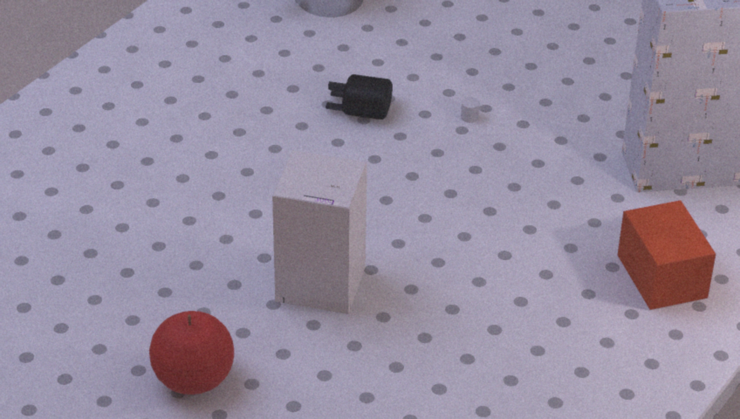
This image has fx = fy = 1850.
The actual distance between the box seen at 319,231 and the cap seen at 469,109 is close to 0.32 meters.
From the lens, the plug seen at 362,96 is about 1.85 meters away.
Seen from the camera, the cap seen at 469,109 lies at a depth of 1.86 meters.
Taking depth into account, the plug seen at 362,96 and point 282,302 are 0.28 meters apart.
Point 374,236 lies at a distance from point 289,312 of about 0.13 meters.
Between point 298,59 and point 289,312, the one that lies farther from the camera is point 298,59.
